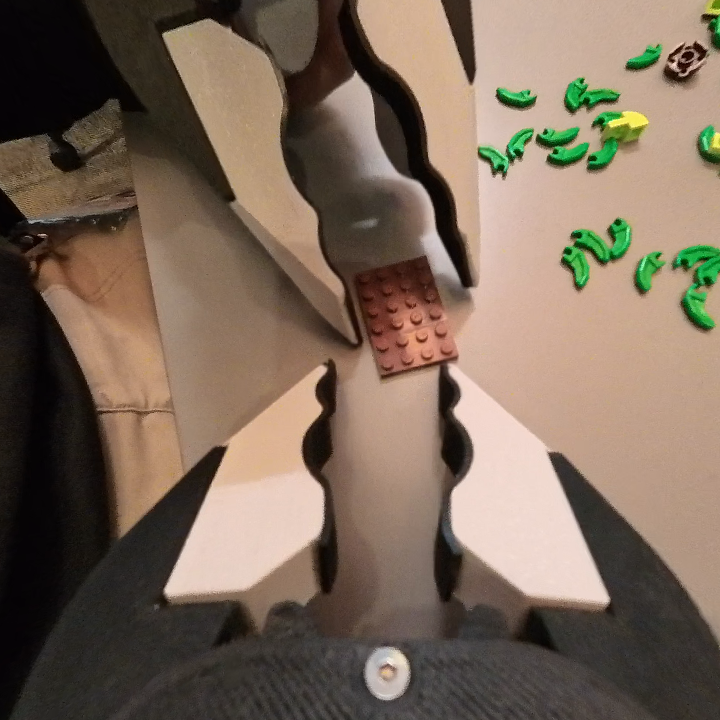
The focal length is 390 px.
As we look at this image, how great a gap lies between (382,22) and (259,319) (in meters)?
0.107

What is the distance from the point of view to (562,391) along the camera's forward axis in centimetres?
14.6

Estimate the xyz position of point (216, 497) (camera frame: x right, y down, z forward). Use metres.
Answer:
(-0.029, 0.028, 0.079)

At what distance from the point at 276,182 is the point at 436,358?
8.2 centimetres

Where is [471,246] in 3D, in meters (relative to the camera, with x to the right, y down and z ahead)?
(0.042, -0.041, 0.150)

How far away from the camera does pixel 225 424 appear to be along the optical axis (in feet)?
0.524

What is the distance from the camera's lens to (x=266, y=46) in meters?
0.146

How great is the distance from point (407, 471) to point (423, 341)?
0.172ft

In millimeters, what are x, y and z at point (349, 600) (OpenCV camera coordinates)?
(-4, 84, 128)

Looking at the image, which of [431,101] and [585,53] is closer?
[431,101]

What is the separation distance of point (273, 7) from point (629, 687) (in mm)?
189

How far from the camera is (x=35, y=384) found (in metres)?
0.177

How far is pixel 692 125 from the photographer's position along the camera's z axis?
7.20 inches

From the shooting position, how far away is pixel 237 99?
122mm

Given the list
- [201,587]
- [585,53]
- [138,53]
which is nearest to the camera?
[201,587]

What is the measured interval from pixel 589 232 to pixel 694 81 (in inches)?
4.14

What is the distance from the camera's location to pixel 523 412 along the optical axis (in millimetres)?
145

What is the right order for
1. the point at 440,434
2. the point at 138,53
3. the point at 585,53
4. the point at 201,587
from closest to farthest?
the point at 201,587
the point at 138,53
the point at 440,434
the point at 585,53

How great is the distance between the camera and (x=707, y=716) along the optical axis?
0.041 meters

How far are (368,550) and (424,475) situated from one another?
3.4 centimetres

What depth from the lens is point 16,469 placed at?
151mm

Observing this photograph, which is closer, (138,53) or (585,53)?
(138,53)
